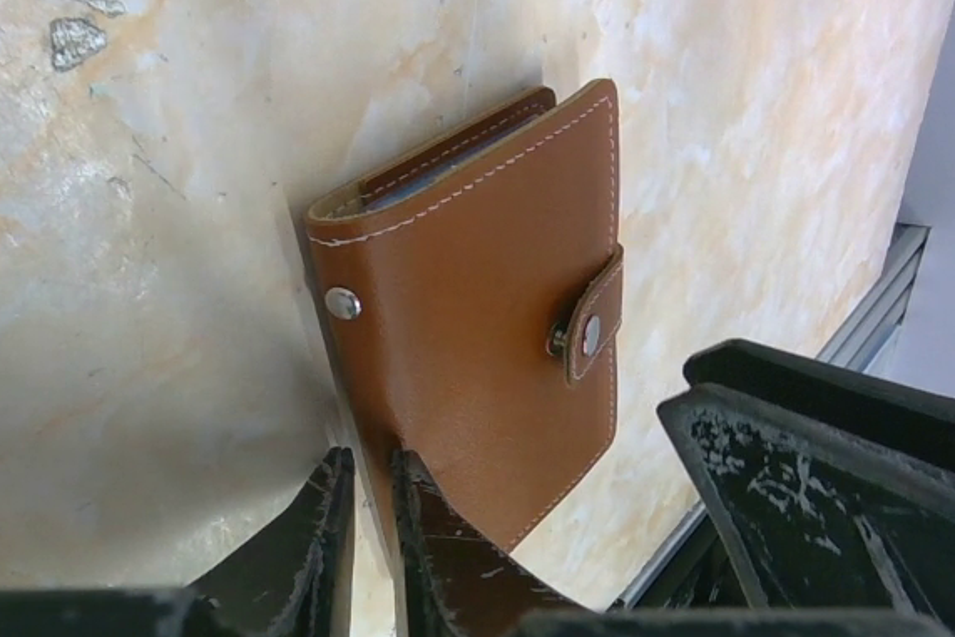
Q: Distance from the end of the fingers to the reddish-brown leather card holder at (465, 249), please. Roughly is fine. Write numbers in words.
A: five centimetres
